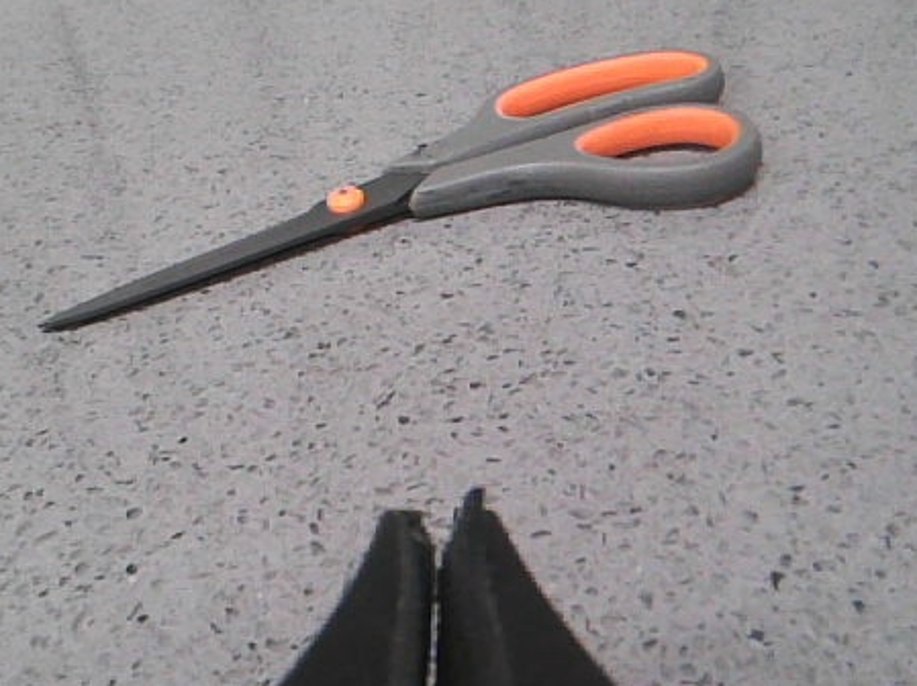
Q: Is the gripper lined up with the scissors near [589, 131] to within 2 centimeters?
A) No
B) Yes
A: A
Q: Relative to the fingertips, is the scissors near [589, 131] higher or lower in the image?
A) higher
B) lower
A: A
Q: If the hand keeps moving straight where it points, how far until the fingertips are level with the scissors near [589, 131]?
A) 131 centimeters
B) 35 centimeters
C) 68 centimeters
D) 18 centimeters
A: D
